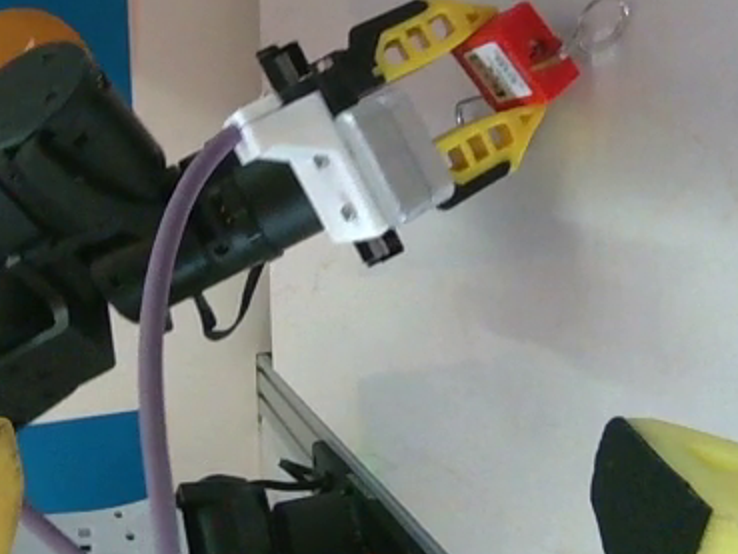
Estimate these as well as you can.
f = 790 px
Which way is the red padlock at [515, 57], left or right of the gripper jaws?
right
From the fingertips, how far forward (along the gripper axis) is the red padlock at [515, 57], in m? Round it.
0.24
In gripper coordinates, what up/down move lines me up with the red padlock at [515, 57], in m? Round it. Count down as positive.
0.03
